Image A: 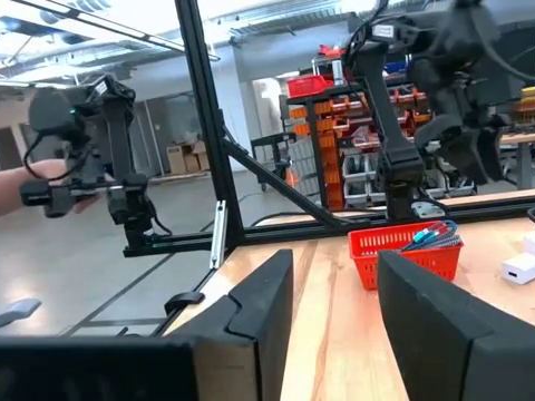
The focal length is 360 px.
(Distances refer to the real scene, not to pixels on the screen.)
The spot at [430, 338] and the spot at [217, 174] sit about 69.5 cm from each other.
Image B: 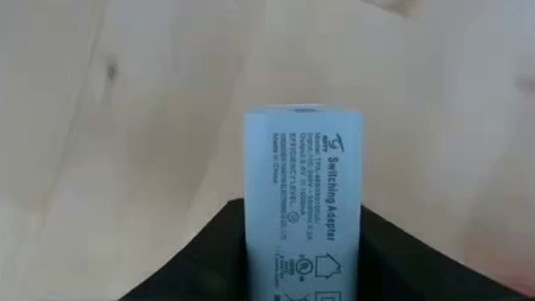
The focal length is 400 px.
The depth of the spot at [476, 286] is 6.2 cm.
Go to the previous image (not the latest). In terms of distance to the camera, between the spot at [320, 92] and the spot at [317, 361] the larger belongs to the spot at [320, 92].
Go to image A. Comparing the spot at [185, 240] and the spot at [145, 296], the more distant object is the spot at [145, 296].
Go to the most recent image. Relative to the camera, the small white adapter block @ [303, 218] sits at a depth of 7.9 cm.
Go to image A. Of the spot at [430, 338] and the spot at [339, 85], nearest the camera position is the spot at [430, 338].
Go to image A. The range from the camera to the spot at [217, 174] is 74.6 cm.
